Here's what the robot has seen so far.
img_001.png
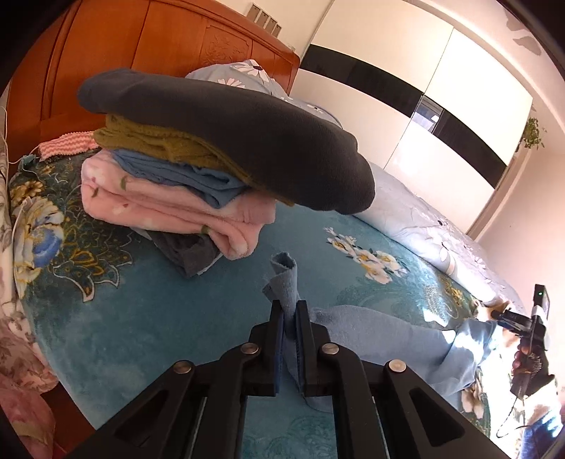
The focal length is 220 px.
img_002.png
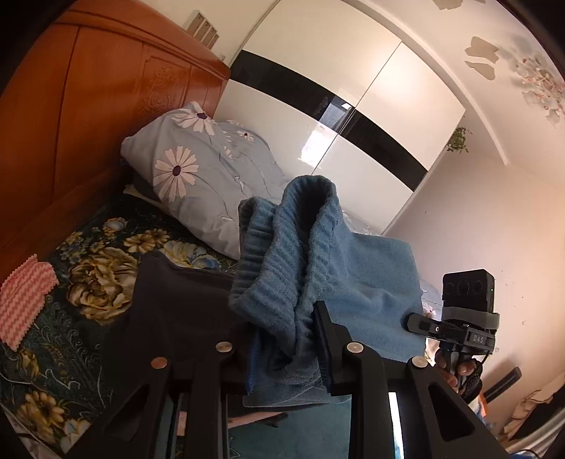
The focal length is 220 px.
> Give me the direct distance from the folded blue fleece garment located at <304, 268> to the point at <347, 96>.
1.870m
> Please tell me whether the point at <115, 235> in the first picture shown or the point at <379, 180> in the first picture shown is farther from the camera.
the point at <379, 180> in the first picture shown
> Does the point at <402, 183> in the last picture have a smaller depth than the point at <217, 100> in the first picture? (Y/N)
N
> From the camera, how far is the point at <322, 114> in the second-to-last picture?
1.182m
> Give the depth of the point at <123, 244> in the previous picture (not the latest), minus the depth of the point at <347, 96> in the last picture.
-1.167m
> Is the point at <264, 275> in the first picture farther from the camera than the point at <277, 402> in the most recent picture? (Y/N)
Y
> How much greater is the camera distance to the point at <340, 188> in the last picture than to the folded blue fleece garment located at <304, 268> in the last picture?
1.786m
